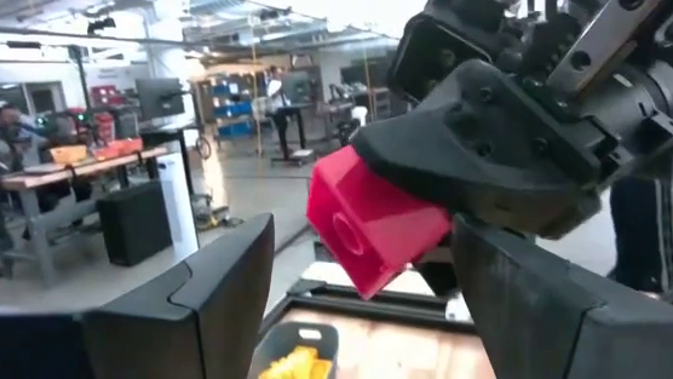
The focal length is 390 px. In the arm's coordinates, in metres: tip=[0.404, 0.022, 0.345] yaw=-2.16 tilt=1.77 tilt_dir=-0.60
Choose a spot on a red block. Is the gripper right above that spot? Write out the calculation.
Red block: at (372, 228)
Where the gripper would land: (368, 233)
Error right in the picture ≈ 0.001 m
Error up in the picture ≈ -0.002 m
Picture right, in the arm's axes = (cos(yaw), sin(yaw)) = (cos(-2.16), sin(-2.16)) = (-0.556, -0.831)
Picture up, in the arm's axes = (-sin(yaw), cos(yaw)) = (0.831, -0.556)
Move = error right * picture right + error up * picture up = 0.001 * (-0.556, -0.831) + (-0.002) * (0.831, -0.556) = (-0.002, 0.000) m
New position = tip + move = (0.404, 0.022) + (-0.002, 0.000) = (0.402, 0.022) m
Distance to move = sqrt((-0.002)^2 + 0.000^2) = 0.002 m
Lined up (within 0.02 m)? 0.002 < 0.02, so yes
